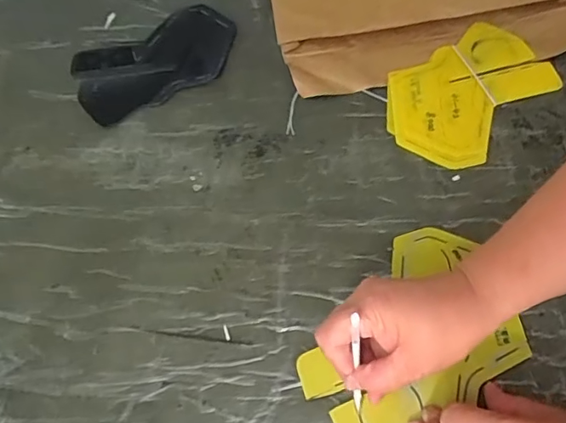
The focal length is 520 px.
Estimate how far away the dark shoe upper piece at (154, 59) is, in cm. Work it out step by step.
Edges: (77, 96), (236, 30)
Real size ≈ 20.3 cm
Size in pixels = √((236 − 77)² + (96 − 30)²) = 172 px
Depth = focal length × real size / size in pixels = 520 × 20.3 / 172 = 61.4 cm
